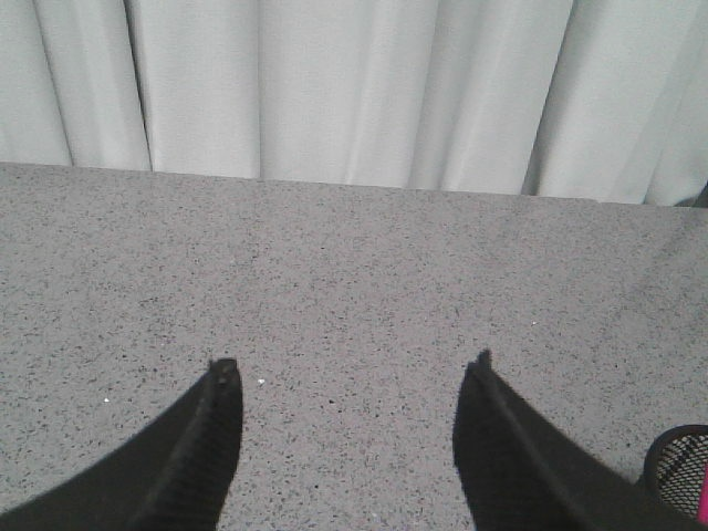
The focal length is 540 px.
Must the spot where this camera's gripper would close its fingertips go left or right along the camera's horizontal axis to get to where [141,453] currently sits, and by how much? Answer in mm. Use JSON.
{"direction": "left", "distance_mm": 29}

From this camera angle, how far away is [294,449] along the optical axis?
0.33m

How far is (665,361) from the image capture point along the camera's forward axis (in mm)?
439

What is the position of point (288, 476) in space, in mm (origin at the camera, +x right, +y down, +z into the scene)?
(-38, 134, 317)

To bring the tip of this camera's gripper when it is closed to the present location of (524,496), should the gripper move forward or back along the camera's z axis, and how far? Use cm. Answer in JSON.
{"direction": "back", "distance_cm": 3.8}

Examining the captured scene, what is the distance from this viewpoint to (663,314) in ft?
1.59

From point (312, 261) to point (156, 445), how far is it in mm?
393

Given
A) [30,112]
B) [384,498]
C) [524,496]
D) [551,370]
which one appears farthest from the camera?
[30,112]

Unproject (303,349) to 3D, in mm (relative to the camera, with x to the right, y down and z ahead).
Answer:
(-37, 76, 392)

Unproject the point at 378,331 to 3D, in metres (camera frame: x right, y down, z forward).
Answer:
(0.019, 0.067, 0.417)

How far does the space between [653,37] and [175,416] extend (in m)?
0.57

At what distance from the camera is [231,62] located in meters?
0.49

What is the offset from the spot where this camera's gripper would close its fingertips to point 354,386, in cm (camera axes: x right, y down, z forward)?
(0.0, 6.5, 25.7)

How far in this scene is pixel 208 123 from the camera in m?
0.52

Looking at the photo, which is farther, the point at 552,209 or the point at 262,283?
the point at 552,209

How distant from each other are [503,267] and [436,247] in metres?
0.06

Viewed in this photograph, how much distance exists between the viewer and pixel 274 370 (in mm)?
375

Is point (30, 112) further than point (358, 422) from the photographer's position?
Yes

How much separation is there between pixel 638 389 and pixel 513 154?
0.28 meters

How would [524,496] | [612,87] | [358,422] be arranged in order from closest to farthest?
[524,496] < [358,422] < [612,87]

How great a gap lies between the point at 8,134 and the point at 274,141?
0.24m

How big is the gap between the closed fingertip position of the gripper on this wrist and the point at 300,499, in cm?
22.3

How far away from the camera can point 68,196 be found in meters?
0.49

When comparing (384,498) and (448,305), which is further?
(448,305)

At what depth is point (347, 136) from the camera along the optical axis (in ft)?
1.82

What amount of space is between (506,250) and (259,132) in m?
0.27

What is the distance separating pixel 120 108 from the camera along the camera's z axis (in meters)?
0.50
